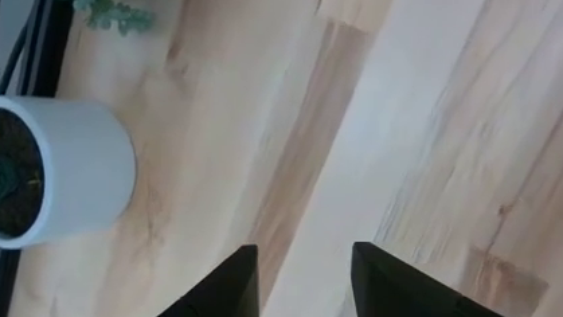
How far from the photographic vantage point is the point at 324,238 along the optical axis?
0.864 ft

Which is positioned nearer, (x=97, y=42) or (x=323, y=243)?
(x=323, y=243)

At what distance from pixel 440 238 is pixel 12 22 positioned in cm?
34.8

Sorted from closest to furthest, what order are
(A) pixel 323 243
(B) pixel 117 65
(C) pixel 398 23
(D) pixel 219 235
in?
(C) pixel 398 23 → (A) pixel 323 243 → (D) pixel 219 235 → (B) pixel 117 65

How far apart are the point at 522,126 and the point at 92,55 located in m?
0.289

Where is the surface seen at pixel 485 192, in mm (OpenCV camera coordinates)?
(105, 18, 228)

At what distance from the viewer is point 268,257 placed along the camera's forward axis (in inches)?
10.98

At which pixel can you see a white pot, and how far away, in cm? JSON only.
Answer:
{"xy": [51, 173], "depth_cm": 25.3}

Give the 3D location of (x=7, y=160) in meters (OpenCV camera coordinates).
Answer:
(-0.175, 0.001, 0.270)

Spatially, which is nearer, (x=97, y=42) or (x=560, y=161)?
(x=560, y=161)

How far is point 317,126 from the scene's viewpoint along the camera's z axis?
26.2 centimetres

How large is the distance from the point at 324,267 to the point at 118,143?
0.168 meters

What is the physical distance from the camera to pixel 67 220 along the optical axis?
0.908ft

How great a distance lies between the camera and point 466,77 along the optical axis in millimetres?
230

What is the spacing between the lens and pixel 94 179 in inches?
11.11

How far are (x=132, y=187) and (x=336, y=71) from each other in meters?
0.169

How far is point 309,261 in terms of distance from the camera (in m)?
0.268

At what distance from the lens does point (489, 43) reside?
0.225m
